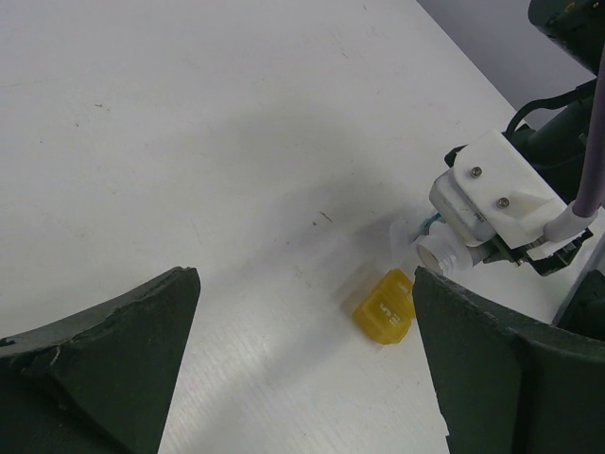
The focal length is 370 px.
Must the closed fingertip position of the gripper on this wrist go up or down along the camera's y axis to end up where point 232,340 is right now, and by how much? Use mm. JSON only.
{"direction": "down", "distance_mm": 60}

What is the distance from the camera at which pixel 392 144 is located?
0.444m

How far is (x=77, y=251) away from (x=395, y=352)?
0.256 m

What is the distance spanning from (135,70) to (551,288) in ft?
1.687

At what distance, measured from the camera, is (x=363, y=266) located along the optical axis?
0.341m

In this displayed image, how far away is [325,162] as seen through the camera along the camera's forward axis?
0.383 meters

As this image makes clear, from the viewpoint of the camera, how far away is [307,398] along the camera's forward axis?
0.264 metres

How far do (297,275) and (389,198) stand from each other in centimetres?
15.1

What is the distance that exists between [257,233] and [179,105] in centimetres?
14.3

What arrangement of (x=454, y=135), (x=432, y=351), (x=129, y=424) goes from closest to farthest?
(x=129, y=424), (x=432, y=351), (x=454, y=135)

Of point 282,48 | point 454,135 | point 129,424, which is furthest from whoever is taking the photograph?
point 454,135

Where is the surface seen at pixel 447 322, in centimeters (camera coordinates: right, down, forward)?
(4.3, 2.7, 11.0)

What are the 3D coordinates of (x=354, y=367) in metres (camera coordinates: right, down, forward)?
(0.041, 0.107, 0.290)

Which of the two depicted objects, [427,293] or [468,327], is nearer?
[468,327]

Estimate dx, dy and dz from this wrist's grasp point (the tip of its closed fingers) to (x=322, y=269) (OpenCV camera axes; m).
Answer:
(0.017, 0.015, 0.172)

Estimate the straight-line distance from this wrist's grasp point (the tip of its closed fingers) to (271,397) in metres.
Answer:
0.145

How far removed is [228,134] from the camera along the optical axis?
347 mm

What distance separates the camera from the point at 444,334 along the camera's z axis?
0.113 m

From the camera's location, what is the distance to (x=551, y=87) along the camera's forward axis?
0.617 metres

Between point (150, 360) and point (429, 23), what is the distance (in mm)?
728

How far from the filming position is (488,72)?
66.6cm

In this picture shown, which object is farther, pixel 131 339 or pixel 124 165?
pixel 124 165

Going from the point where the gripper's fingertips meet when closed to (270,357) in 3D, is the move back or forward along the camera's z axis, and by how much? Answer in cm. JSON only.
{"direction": "forward", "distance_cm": 11.8}

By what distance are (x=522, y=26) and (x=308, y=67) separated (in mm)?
418

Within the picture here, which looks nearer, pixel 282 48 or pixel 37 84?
pixel 37 84

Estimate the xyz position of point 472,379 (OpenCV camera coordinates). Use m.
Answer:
(0.043, 0.038, 0.094)

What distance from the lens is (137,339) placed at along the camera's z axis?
0.326ft
